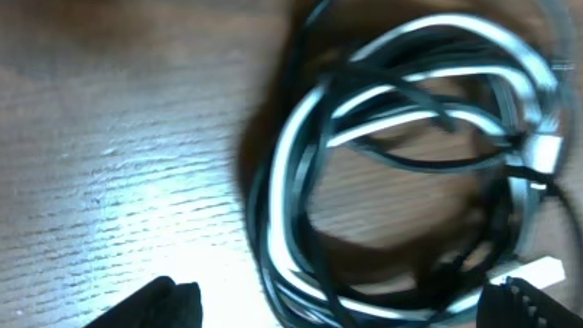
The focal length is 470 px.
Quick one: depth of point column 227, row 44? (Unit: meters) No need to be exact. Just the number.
0.15
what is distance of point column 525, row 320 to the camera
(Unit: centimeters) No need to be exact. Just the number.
8
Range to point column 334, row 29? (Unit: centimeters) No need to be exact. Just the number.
16
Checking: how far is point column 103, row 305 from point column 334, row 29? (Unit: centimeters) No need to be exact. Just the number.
12
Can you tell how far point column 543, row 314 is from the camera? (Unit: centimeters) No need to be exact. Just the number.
7
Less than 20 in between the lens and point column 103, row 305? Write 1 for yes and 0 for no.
1
